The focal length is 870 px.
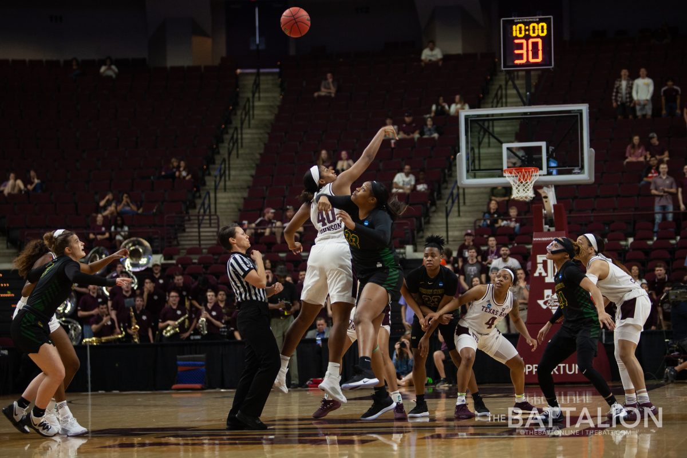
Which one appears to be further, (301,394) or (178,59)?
(178,59)

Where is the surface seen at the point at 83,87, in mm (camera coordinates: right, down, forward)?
(-8151, -4431, 27328)

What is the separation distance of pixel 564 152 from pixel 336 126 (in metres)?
10.1

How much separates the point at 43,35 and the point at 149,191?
1214 centimetres

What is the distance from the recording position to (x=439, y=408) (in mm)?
9812

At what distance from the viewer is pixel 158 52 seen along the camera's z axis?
30109 mm

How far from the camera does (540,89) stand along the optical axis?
857 inches

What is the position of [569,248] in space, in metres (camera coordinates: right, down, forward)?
(2.15, 0.19, 8.27)

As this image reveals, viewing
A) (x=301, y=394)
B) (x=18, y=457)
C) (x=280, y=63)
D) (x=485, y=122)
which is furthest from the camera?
(x=280, y=63)

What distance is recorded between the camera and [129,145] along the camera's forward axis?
2447 centimetres

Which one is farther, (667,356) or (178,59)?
(178,59)

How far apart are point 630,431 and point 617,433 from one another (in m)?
0.16

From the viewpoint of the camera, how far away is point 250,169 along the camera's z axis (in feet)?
80.6

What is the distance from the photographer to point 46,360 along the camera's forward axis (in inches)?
320

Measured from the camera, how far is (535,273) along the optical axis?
13750 mm

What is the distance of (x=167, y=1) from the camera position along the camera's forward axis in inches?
1171

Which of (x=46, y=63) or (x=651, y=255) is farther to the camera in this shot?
(x=46, y=63)

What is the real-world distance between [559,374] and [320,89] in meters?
14.7

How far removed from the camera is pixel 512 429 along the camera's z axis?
746cm

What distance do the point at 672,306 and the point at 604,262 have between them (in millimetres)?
5790

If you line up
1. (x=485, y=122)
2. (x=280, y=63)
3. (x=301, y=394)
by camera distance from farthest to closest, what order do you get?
(x=280, y=63)
(x=485, y=122)
(x=301, y=394)

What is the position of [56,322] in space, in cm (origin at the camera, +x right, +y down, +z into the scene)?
(-285, 92, 864)

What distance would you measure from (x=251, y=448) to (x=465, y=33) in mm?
23608
